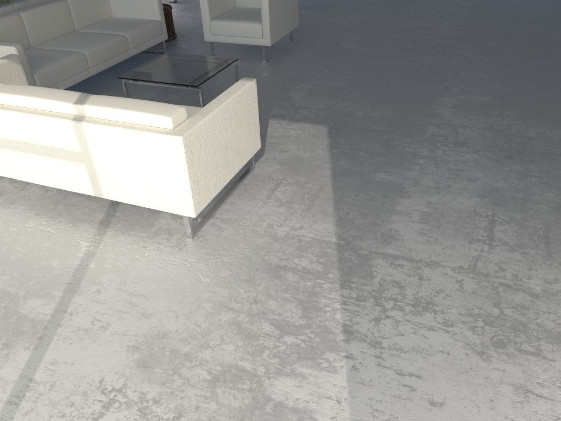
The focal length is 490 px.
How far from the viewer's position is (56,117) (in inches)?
94.4

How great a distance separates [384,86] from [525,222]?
205 cm

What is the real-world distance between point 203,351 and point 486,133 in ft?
8.23

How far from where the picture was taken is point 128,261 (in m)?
2.38

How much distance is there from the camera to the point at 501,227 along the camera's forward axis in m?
2.48

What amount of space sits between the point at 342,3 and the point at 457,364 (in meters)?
6.28

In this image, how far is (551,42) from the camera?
5018mm

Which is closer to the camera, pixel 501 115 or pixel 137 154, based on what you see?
pixel 137 154

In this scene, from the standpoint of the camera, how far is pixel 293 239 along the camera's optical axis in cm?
247

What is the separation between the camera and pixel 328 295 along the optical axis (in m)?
2.13

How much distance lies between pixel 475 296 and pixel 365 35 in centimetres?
416

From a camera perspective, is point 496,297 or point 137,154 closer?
point 496,297

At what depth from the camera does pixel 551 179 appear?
2836 mm

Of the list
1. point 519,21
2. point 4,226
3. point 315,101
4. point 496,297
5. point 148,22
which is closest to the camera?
point 496,297

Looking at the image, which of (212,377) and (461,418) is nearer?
(461,418)

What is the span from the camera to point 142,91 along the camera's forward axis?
4337 millimetres

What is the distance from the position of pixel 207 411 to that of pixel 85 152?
1436mm

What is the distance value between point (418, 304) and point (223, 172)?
1190mm

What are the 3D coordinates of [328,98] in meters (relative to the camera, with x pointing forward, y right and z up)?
(4.01, 0.40, 0.92)

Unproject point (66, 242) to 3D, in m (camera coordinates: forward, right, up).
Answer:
(2.53, -1.12, -0.16)

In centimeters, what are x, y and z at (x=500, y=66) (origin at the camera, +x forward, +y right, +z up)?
(448, 203, 133)

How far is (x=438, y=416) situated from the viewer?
164 centimetres

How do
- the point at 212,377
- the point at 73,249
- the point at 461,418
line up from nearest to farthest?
1. the point at 461,418
2. the point at 212,377
3. the point at 73,249
